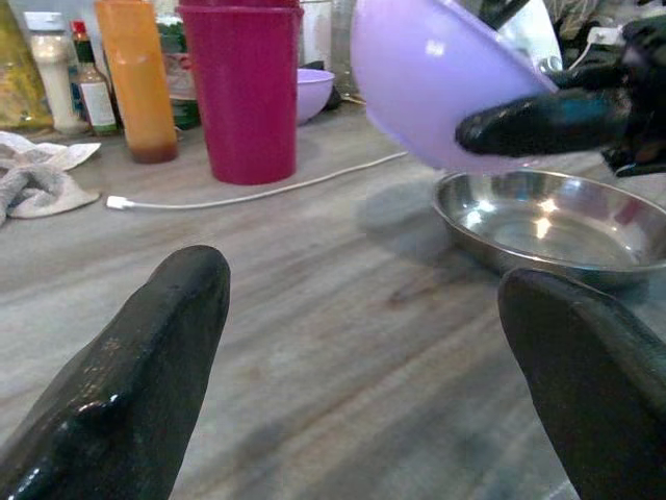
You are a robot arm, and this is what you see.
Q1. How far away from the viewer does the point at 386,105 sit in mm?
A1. 215 millimetres

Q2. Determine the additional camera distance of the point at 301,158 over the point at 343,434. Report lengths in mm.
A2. 299 millimetres

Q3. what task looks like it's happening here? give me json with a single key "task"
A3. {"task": "tipping or moving a purple bowl over a shallow metal bowl"}

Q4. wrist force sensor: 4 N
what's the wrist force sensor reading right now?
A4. the wrist force sensor reads 4 N.

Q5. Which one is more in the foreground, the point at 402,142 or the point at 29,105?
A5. the point at 402,142

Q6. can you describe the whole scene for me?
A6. it's a streaky grey-brown countertop with bottles, a tall magenta container and a crumpled cloth towards the back, plus a white cable lying across it. on the right, a dark gripper has a light purple bowl tilted above a shiny metal bowl. two black fingertips stick into the view from the bottom corners.

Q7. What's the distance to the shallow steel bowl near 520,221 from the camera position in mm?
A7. 316 millimetres

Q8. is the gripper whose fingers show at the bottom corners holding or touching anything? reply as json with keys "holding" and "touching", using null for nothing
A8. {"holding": null, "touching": null}

